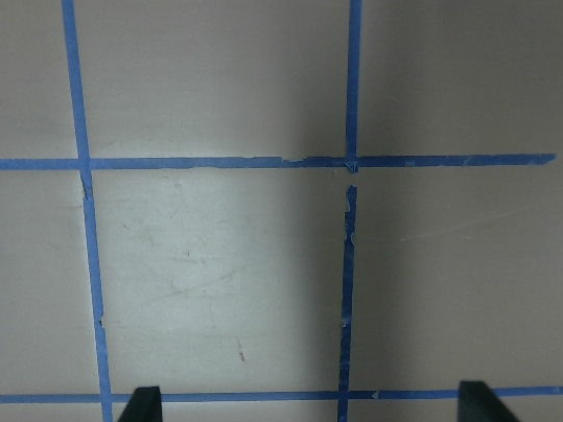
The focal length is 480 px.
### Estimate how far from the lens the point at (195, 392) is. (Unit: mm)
487 mm.

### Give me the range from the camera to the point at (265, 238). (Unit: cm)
45.3 cm.

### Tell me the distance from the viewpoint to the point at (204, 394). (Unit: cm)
48.8 cm.

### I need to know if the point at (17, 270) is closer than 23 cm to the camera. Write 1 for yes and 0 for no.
0

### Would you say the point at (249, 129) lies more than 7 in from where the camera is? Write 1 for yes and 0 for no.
1

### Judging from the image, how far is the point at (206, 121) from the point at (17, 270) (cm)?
22.9 cm.

